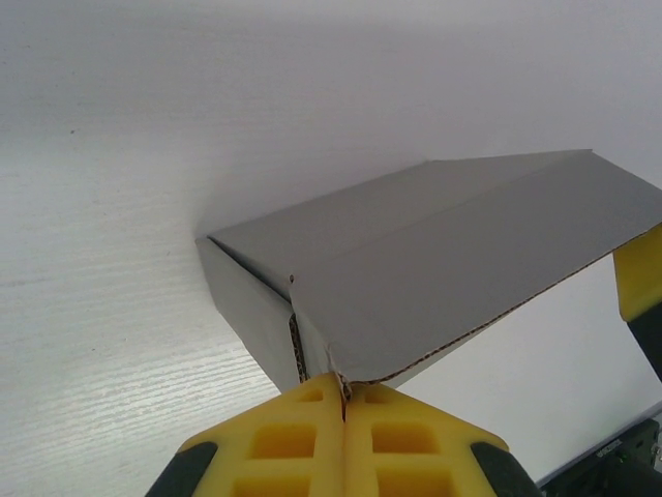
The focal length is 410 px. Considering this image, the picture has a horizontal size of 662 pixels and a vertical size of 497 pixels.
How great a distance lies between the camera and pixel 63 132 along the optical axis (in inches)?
6.29

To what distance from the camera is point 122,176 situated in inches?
6.78

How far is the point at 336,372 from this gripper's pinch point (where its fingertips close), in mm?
14

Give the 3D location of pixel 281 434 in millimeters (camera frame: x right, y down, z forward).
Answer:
(-8, 33, 71)

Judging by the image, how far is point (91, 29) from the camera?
0.159m

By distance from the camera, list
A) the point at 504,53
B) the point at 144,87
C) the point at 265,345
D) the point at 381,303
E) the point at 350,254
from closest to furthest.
the point at 381,303
the point at 350,254
the point at 265,345
the point at 144,87
the point at 504,53

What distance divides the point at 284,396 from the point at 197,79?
0.506 feet

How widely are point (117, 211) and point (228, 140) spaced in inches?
2.32

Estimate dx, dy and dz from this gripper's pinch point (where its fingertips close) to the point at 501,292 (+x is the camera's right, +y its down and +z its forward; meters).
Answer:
(0.038, -0.024, 0.000)

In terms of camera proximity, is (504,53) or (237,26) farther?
(504,53)

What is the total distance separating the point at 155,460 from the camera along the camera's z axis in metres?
0.191

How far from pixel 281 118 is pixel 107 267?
0.351ft

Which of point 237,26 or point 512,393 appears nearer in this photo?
point 237,26

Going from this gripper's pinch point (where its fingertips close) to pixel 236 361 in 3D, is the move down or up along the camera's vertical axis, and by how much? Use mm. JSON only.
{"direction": "down", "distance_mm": 22}

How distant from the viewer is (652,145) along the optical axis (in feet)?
1.271

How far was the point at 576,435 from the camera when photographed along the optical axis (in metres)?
0.382

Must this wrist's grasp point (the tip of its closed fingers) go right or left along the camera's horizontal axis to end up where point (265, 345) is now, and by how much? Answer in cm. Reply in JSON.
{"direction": "left", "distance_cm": 2.3}

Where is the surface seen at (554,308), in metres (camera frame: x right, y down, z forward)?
(0.186, 0.049, 0.330)

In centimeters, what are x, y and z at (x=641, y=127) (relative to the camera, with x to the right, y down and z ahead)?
(29.3, -11.2, 37.4)

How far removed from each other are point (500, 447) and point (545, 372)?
0.327 meters

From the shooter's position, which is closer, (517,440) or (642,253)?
(642,253)

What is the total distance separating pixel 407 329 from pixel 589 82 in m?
0.342

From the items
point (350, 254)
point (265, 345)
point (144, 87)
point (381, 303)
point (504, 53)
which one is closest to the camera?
point (381, 303)

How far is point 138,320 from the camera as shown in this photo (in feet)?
0.592

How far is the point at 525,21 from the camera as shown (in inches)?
10.97

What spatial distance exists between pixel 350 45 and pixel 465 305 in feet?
0.575

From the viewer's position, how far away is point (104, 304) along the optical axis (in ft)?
0.572
